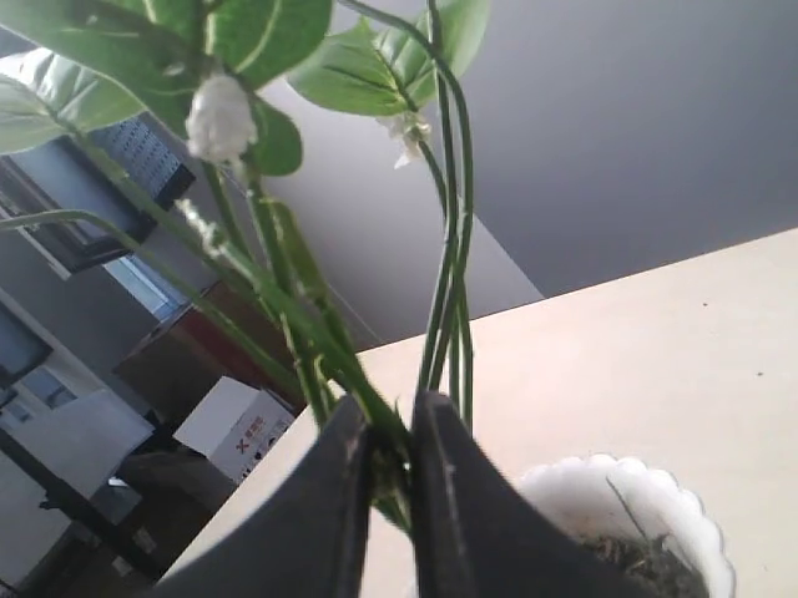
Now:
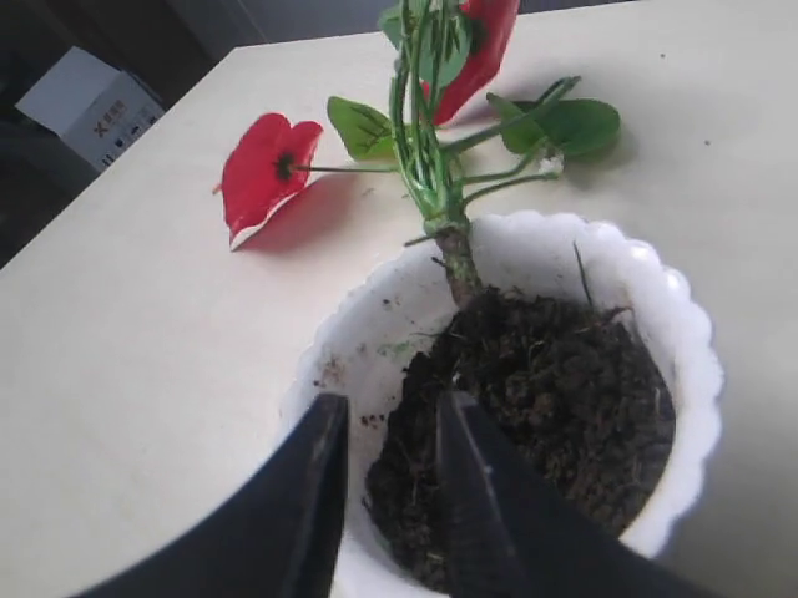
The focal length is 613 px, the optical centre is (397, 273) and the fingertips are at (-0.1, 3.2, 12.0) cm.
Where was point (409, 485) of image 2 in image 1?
out of view
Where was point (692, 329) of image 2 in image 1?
[707, 540]
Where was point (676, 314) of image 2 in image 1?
[695, 530]
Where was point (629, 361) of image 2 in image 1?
[683, 588]
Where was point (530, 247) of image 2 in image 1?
[579, 490]
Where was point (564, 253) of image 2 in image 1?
[606, 491]
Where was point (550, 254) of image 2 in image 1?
[596, 494]
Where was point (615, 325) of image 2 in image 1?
[665, 553]
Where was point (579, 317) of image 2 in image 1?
[636, 551]
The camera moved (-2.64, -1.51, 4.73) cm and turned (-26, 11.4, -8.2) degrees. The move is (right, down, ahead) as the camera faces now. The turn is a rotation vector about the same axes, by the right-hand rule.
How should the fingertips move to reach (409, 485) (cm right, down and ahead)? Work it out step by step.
Match in image 1: out of view, so can't triangulate
Depth by eye ~ 18.8 cm
Right of the camera = (x - centre x) * depth / focal length = (409 - 397) * 18.8 / 613 = 0.4 cm
Down from the camera = (y - centre y) * depth / focal length = (485 - 273) * 18.8 / 613 = 6.5 cm
Offset = (right, down, depth) - fingertips = (0.4, 6.5, 18.8) - (-0.1, 3.2, 12.0) = (0.5, 3.3, 6.8) cm
Would the fingertips close on that exact spot? no
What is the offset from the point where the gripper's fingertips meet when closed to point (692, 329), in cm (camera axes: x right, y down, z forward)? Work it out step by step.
Match in image 1: (707, 540)
Lens distortion: small
Without the rotation = (707, 540) rotated by (26, -11.4, 8.2) degrees = (529, 266)
Shift in x = 529 - 692 = -163 px
Pixels from centre = 529 - 397 = 132 px
Depth = (focal length * move right - pixels from centre * move ahead) / shift = (613 * (-2.64) - 132 * 4.73) / (-163) = (-1618.32 - 624.36) / (-163) = -2242.68 / (-163) = 13.8 cm
Right of the camera = (x - centre x) * depth / focal length = (692 - 397) * 13.8 / 613 = 6.6 cm
Down from the camera = (y - centre y) * depth / focal length = (329 - 273) * 13.8 / 613 = 1.3 cm
Offset = (right, down, depth) - fingertips = (6.6, 1.3, 13.8) - (-0.1, 3.2, 12.0) = (6.7, -1.9, 1.8) cm
Would the fingertips close on that exact spot? no
